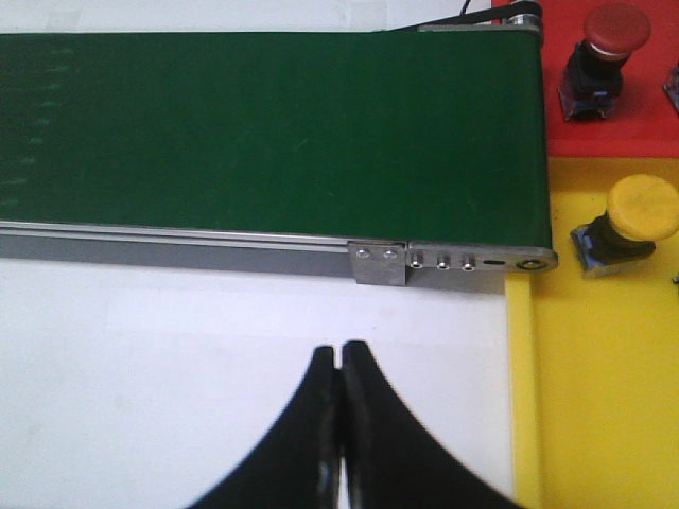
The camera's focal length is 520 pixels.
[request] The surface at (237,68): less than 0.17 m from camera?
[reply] no
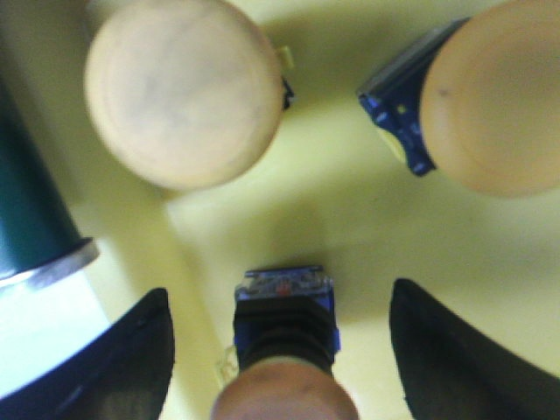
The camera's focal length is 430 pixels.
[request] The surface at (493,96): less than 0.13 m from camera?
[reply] yes
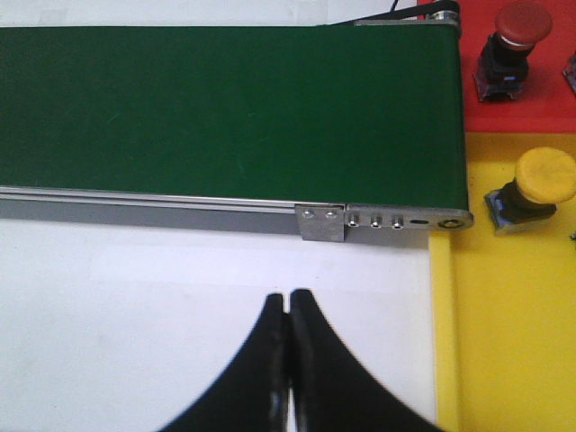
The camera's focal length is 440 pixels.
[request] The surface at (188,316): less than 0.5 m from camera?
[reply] yes
